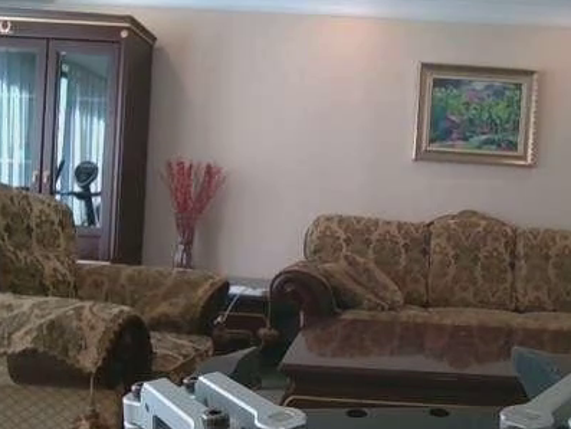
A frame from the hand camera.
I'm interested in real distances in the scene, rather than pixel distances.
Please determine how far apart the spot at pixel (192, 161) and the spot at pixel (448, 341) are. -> 2.35 metres
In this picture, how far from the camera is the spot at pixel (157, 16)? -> 3.90 metres
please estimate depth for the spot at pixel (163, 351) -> 1.91 metres
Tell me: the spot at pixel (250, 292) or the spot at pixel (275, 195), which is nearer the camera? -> The spot at pixel (250, 292)
